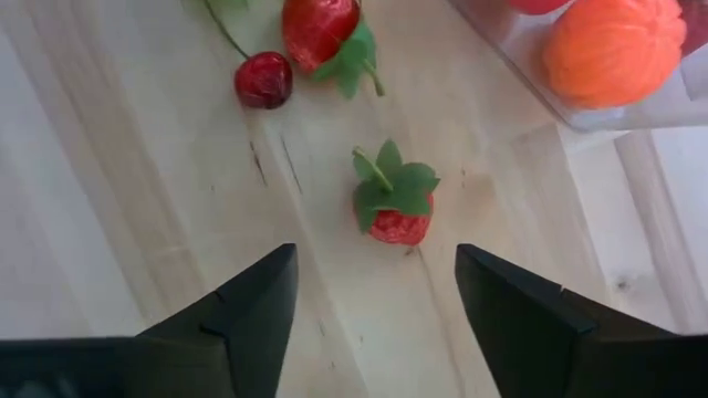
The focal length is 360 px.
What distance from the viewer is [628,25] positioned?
140 millimetres

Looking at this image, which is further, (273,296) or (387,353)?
(387,353)

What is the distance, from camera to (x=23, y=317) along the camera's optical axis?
5.12 inches

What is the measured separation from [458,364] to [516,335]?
0.332ft

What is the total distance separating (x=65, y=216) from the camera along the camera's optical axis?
13.3 cm

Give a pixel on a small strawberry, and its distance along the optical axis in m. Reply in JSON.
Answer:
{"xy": [395, 210], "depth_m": 0.130}

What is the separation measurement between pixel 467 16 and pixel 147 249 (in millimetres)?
172

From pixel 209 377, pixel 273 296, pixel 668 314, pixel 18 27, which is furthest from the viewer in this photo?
pixel 668 314

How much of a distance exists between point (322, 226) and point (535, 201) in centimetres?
10.5

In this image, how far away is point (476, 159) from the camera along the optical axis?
16.9cm

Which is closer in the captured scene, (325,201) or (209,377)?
(209,377)

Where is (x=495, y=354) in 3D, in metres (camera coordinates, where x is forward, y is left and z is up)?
(0.088, -0.035, -0.038)

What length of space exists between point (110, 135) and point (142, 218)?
3.4 centimetres

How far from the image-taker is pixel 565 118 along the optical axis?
0.587ft

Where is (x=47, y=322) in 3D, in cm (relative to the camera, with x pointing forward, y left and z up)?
(13.2, 11.3, -4.6)

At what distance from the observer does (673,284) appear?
195 millimetres

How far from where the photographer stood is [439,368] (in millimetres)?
166

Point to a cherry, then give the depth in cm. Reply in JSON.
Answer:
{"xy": [263, 81], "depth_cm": 13.0}

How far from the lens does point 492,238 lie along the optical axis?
0.171 m
